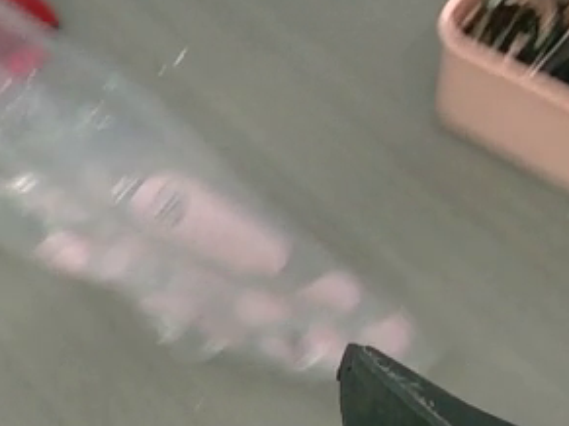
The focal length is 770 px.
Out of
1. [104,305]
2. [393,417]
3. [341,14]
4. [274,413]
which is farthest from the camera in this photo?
[341,14]

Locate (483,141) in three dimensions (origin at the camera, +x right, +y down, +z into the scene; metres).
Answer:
(0.128, -0.045, 0.534)

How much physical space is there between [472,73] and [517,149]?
0.208 feet

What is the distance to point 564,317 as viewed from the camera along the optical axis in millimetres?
477

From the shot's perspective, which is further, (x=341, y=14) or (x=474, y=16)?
(x=341, y=14)

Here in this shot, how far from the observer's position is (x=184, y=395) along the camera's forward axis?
1.467ft

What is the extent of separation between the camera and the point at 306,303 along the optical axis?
465mm

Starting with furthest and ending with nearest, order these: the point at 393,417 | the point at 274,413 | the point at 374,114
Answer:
the point at 374,114 > the point at 274,413 > the point at 393,417

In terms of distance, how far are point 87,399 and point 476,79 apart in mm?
303

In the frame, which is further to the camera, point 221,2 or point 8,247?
point 221,2

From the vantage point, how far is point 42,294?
0.48 meters

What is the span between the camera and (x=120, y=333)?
18.41 inches

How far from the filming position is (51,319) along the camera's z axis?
0.47 m

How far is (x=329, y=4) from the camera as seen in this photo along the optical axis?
2.007ft

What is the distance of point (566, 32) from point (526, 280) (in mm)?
150

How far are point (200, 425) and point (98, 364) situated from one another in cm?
7.4

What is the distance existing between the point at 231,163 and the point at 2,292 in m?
0.18

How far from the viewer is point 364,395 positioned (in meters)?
0.14

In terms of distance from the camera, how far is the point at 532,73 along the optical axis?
1.588 feet

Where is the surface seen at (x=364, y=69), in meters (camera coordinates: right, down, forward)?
(0.055, -0.103, 0.579)

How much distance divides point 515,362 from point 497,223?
0.304ft

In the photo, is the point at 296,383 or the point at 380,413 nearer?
the point at 380,413

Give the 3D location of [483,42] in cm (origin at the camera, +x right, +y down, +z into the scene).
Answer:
(11.8, -10.2, 49.7)
